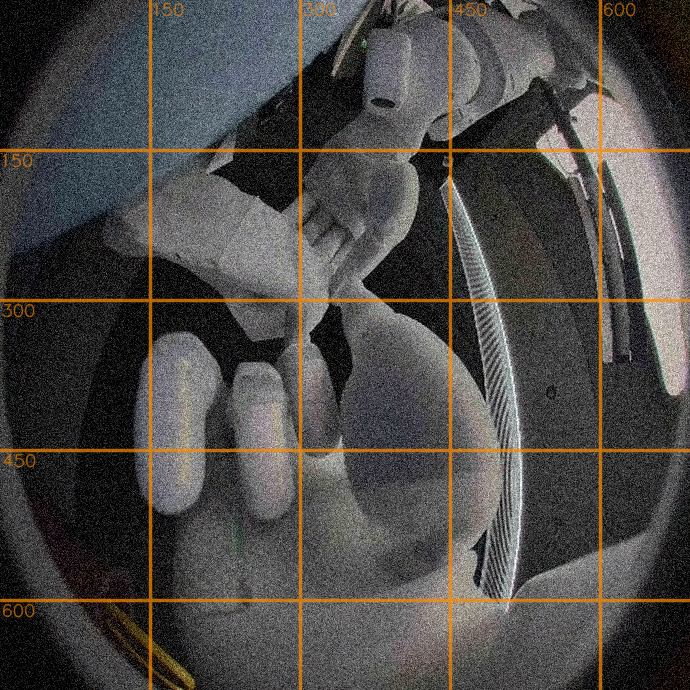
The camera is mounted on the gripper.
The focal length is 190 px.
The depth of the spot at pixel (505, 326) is 1.08 m.
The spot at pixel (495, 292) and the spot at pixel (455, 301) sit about 0.43 m from each other.
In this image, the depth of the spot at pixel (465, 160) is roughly 1.76 m.
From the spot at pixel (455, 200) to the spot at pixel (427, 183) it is 0.38 m.
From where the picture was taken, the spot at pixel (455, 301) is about 1.21 m away.
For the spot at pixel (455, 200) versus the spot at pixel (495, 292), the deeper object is the spot at pixel (455, 200).
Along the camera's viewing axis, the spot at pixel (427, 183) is 1.94 m out.
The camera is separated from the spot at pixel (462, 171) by 1.81 m.
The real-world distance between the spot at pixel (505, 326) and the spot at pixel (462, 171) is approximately 1.88 m.
